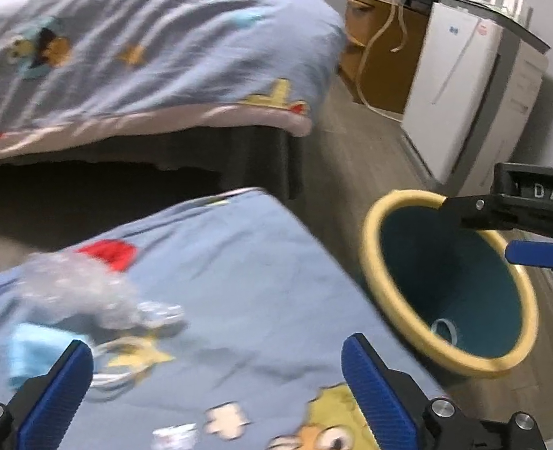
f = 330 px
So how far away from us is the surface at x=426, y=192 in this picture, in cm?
~42.3 cm.
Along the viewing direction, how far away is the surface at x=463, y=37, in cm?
~71.5 cm.
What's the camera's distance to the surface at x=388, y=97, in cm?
~135.3 cm.
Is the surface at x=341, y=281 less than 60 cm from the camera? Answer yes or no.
Yes.
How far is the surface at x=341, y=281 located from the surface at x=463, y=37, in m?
~0.855 m.
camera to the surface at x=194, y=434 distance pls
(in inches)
~7.8 in.
